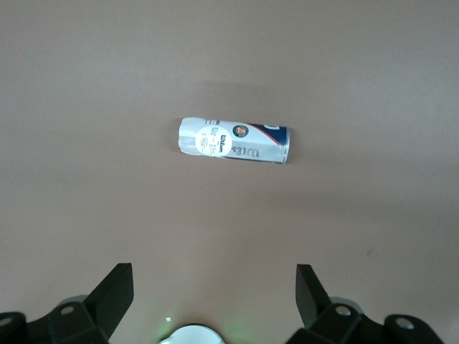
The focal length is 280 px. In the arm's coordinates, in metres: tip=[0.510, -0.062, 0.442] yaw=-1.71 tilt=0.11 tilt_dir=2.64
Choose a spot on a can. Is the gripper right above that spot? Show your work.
Can: pixel (203, 136)
Where the gripper would land: (235, 164)
Error right in the image ~ -0.055 m
Error up in the image ~ 0.066 m
Image right, in the arm's axes = (cos(yaw), sin(yaw)) = (cos(-1.71), sin(-1.71)) = (-0.139, -0.990)
Image up, in the arm's axes = (-sin(yaw), cos(yaw)) = (0.990, -0.139)
Move = error right * image right + error up * image up = -0.055 * (-0.139, -0.990) + 0.066 * (0.990, -0.139) = (0.073, 0.045) m
Goal = tip + move = (0.510, -0.062) + (0.073, 0.045) = (0.583, -0.017) m
Distance to move = sqrt(0.073**2 + 0.045**2) = 0.086 m
Lined up (within 0.02 m)? 0.086 >= 0.02, so no
